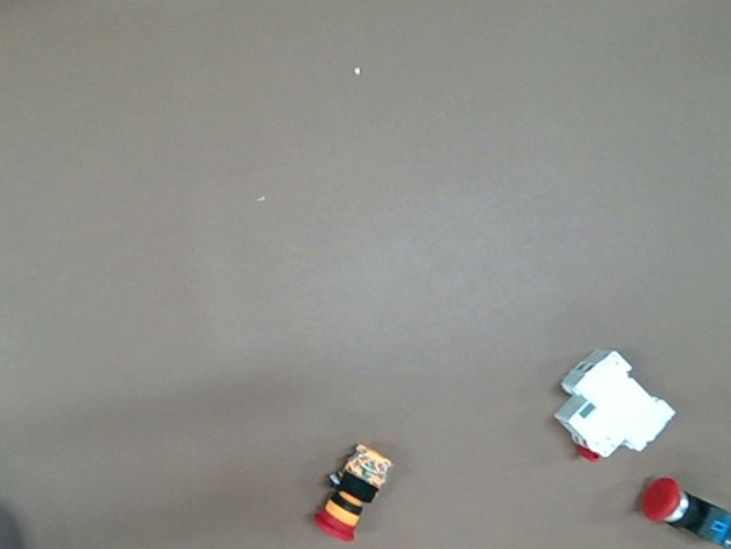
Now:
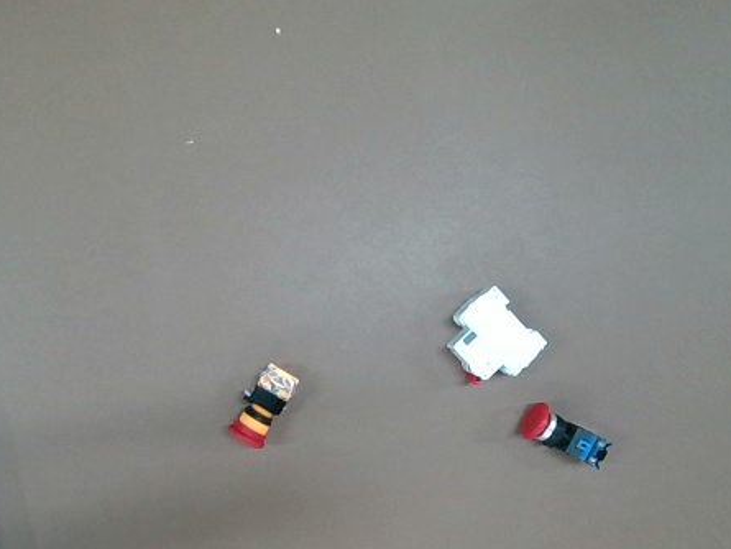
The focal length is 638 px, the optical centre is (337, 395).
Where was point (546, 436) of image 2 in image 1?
[675, 517]
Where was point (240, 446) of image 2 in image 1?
[326, 538]
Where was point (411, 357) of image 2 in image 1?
[516, 430]
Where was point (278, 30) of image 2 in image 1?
[357, 70]
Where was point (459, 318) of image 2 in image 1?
[572, 386]
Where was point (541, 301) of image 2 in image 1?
[662, 363]
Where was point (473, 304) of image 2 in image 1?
[590, 372]
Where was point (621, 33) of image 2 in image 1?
out of view
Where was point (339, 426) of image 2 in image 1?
[435, 510]
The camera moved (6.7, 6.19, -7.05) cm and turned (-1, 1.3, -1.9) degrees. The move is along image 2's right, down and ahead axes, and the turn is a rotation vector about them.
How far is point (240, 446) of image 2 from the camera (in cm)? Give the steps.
In image 1: (326, 538)
Lens distortion: small
Without the rotation = (326, 538) rotated by (1, -1.3, 1.9) degrees = (307, 526)
Disparity in y = 526 - 446 = 80 px
Pixels from centre = 526 - 395 = 131 px
Depth = (focal length · move down - pixels from centre · move ahead) / disparity = (638 · 6.19 - 131 · (-7.05)) / 80 = (3949.22 - (-923.55)) / 80 = 4872.77 / 80 = 60.9 cm
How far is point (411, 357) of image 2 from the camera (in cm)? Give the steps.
In image 1: (516, 430)
Lens distortion: small
Without the rotation = (516, 430) rotated by (1, -1.3, 1.9) degrees = (499, 424)
Disparity in x = 499 - 411 = 88 px
Pixels from centre = 499 - 337 = 162 px
Depth = (focal length · move right - pixels from centre · move ahead) / disparity = (638 · 6.7 - 162 · (-7.05)) / 88 = (4274.6 - (-1142.1)) / 88 = 5416.7 / 88 = 61.6 cm
